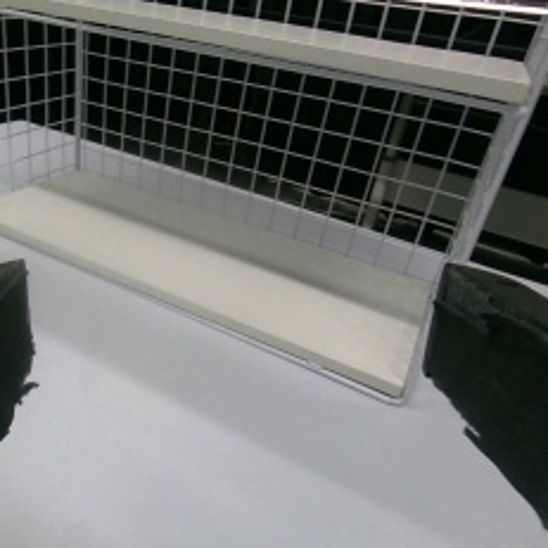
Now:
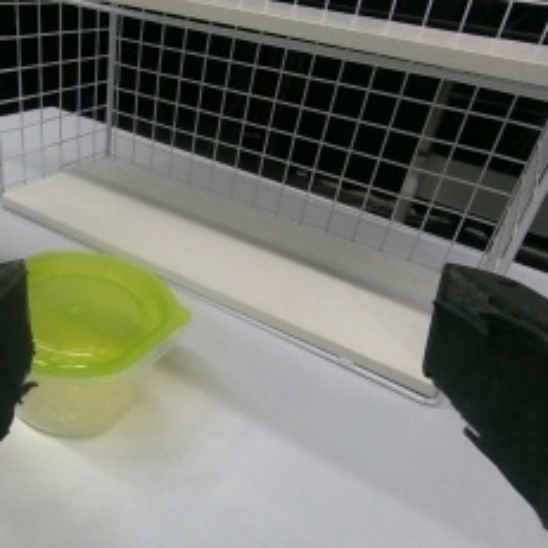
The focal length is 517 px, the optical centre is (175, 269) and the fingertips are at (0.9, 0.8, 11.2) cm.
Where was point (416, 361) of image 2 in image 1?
[383, 364]
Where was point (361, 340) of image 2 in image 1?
[330, 344]
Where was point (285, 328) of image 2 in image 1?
[254, 335]
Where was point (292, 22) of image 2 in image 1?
[252, 37]
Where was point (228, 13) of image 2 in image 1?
[192, 29]
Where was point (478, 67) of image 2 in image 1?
[426, 79]
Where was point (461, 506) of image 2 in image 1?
[429, 504]
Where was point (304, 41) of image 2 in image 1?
[265, 55]
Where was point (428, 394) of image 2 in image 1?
[394, 395]
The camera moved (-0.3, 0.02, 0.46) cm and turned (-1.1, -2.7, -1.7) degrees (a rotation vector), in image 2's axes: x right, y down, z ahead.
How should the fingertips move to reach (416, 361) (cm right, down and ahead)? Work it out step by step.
In image 1: (383, 364)
Lens distortion: small
Corrected for the turn = (383, 364) rotated by (1.1, 2.7, 1.7) degrees = (408, 362)
Shift in x = 408 - 416 = -8 px, too small to triangulate
Estimated depth: about 33.1 cm
Right of the camera = (x - centre x) * depth / focal length = (416 - 175) * 33.1 / 517 = 15.4 cm
Down from the camera = (y - centre y) * depth / focal length = (361 - 269) * 33.1 / 517 = 5.9 cm
From the fingertips = (right, down, depth) - fingertips = (15.4, 5.9, 33.1) - (0.9, 0.8, 11.2) = (14.5, 5.1, 21.9) cm
Between the fingers? no
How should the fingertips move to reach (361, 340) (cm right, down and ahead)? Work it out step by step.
In image 1: (330, 344)
Lens distortion: small
Corrected for the turn = (330, 344) rotated by (1.1, 2.7, 1.7) degrees = (354, 340)
Shift in x = 354 - 361 = -7 px, too small to triangulate
Estimated depth: about 34.5 cm
Right of the camera = (x - centre x) * depth / focal length = (361 - 175) * 34.5 / 517 = 12.4 cm
Down from the camera = (y - centre y) * depth / focal length = (340 - 269) * 34.5 / 517 = 4.7 cm
From the fingertips = (right, down, depth) - fingertips = (12.4, 4.7, 34.5) - (0.9, 0.8, 11.2) = (11.5, 3.9, 23.3) cm
Between the fingers? no
